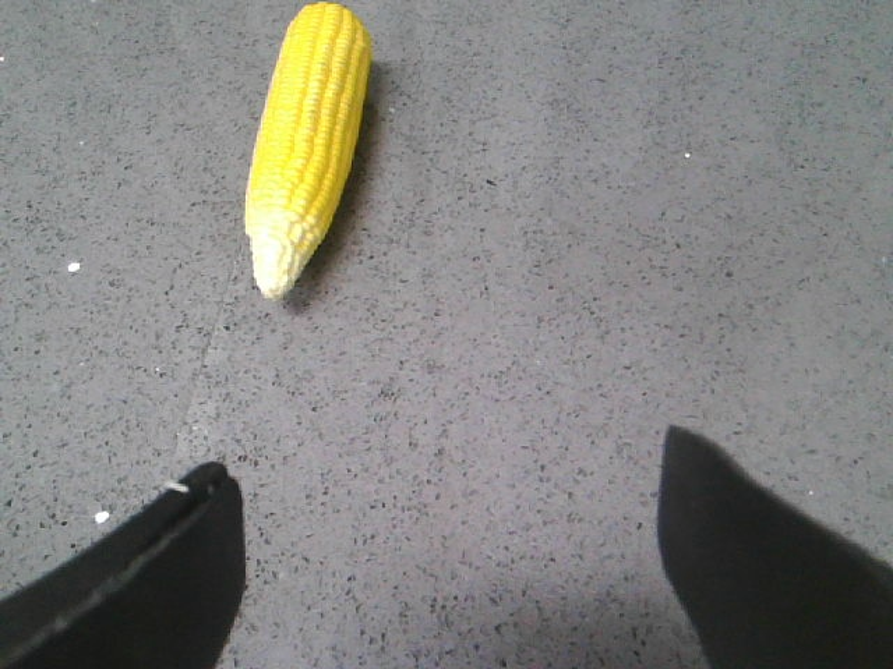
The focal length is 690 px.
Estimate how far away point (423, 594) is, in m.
0.249
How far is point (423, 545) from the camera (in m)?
0.258
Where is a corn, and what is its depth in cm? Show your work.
Location: (304, 145)
Endpoints: (257, 141), (350, 161)
Size in pixels = √((350 − 257)² + (161 − 141)²) = 95 px
True size ≈ 4.4 cm
Distance from the camera = focal length × true size / size in pixels = 690 × 4.4 / 95 = 32.0 cm
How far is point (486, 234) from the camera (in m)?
0.342
